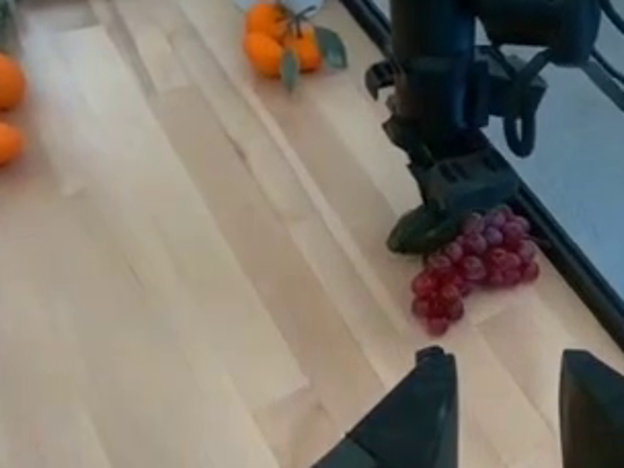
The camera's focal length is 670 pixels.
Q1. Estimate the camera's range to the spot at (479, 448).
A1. ~0.47 m

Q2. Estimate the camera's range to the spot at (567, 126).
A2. ~1.85 m

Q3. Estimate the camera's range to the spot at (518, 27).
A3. ~0.42 m

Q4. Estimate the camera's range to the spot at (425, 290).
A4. ~0.51 m

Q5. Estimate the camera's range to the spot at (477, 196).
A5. ~0.47 m

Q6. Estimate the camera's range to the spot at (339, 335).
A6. ~0.52 m

